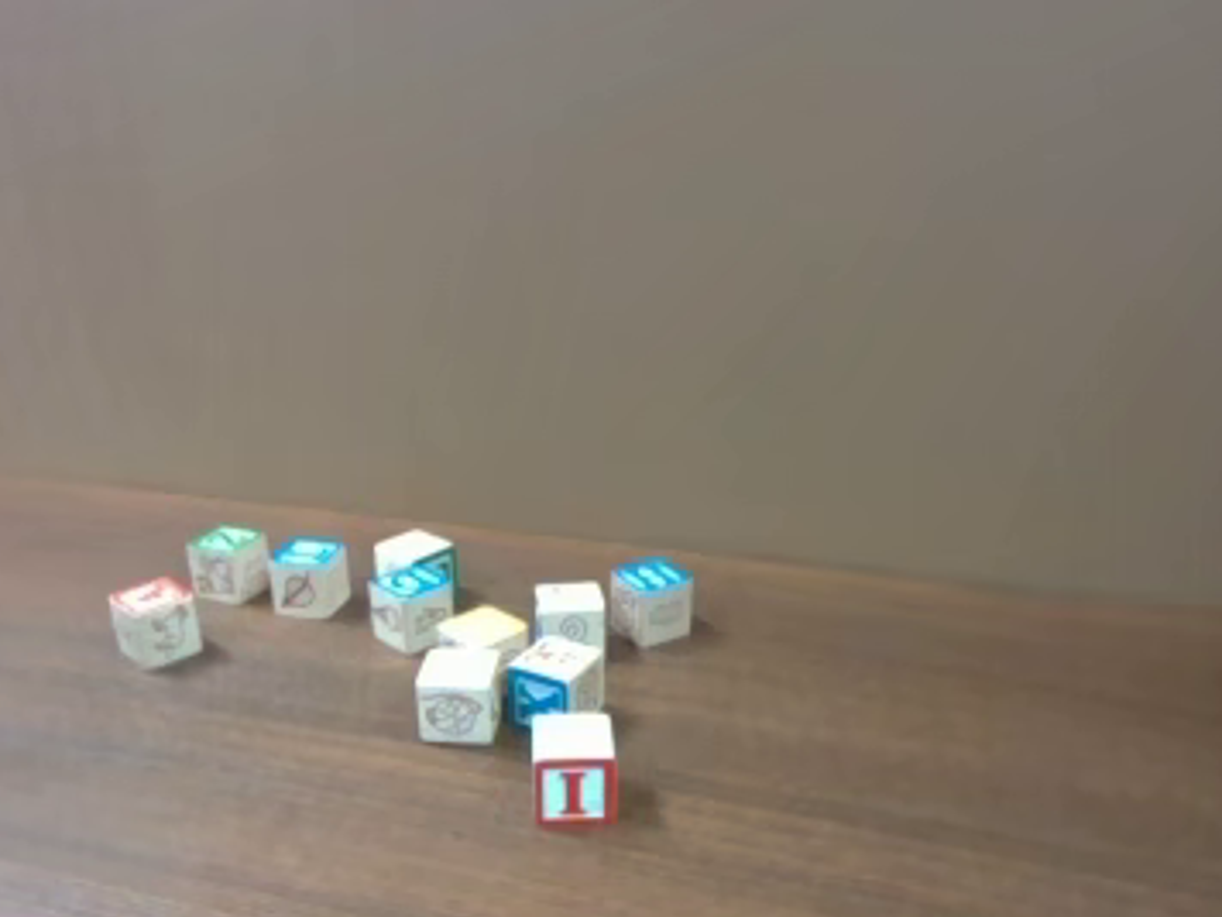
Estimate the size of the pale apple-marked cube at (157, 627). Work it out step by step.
True size ≈ 4.0 cm
Edges: (143, 584), (170, 665)
Apparent size = √((170 − 143)² + (665 − 584)²) = 85 px
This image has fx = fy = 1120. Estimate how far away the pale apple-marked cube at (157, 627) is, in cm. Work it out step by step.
Distance from the camera = focal length × true size ÷ apparent size = 1120 × 4.0 ÷ 85 = 52.7 cm
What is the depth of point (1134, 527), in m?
0.570
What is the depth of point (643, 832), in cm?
40.9
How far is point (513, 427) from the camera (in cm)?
64.8
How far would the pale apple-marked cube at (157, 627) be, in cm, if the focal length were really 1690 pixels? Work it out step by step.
Distance from the camera = focal length × true size ÷ apparent size = 1690 × 4.0 ÷ 85 = 79.5 cm
